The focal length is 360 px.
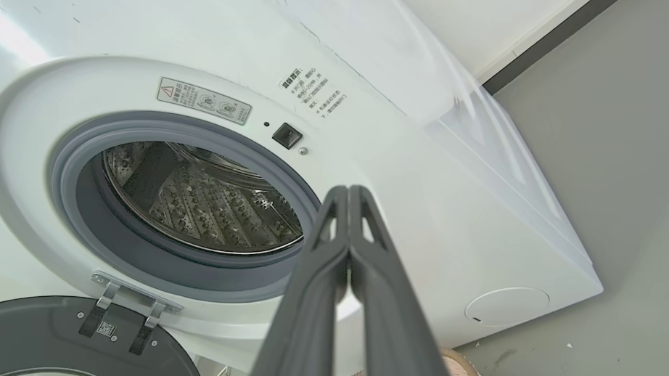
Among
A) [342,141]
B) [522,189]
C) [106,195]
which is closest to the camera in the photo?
[342,141]

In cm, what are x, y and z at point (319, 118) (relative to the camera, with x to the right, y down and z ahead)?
(-1.3, -6.1, 30.8)

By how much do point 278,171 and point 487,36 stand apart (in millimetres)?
711

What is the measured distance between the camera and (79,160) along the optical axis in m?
0.392

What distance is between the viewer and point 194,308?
1.966 ft

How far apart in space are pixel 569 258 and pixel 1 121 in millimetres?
652

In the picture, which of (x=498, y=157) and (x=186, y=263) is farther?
(x=186, y=263)

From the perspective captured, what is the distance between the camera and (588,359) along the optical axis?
46.5 cm

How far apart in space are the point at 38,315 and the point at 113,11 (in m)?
0.452

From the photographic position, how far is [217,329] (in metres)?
0.624

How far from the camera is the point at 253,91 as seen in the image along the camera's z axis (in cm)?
29.7

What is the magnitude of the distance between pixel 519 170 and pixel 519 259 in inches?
6.29

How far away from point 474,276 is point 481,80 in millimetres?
633

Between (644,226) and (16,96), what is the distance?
77.9 cm

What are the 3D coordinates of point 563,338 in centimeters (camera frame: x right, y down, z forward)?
(33.0, 21.8, 50.2)

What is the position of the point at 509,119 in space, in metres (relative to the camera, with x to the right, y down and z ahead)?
(0.408, -0.160, 0.809)

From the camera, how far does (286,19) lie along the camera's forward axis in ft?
0.840

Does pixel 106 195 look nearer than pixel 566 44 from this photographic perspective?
Yes

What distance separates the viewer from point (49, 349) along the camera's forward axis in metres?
0.486

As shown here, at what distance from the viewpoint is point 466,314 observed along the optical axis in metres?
0.519

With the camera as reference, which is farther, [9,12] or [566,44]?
[566,44]

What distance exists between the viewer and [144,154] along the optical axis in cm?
69.4

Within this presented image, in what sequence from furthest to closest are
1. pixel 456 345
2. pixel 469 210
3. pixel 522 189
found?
1. pixel 456 345
2. pixel 522 189
3. pixel 469 210
